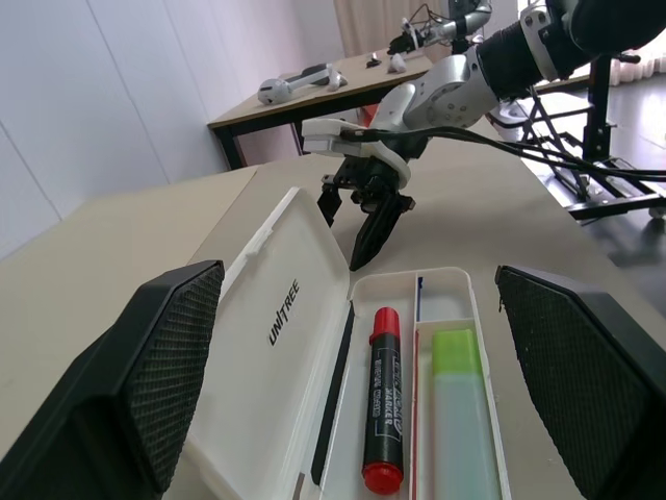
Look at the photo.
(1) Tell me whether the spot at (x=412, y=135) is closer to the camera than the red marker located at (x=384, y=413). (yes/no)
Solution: No.
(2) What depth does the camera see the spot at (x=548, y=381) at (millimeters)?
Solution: 79 millimeters.
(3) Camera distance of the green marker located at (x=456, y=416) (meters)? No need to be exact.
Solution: 0.20 meters.
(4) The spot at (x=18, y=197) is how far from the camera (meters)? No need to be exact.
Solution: 0.68 meters.
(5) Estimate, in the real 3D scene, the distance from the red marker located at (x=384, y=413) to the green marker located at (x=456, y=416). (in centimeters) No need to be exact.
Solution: 4 centimeters.
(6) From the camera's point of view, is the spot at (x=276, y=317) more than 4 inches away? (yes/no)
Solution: Yes.
